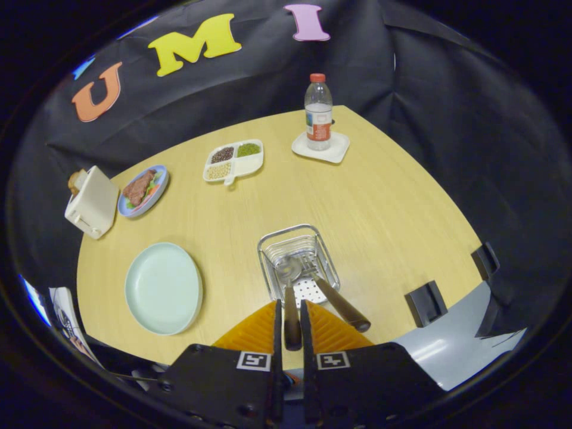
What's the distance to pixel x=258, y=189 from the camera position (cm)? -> 42 centimeters.
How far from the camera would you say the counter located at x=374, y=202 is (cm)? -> 35 centimeters.
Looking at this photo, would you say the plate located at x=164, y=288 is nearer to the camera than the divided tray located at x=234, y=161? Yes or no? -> Yes.
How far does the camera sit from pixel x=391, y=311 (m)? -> 0.22 meters.
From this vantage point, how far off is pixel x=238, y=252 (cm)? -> 33 centimeters.
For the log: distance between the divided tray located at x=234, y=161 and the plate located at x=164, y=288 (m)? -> 0.38 meters.
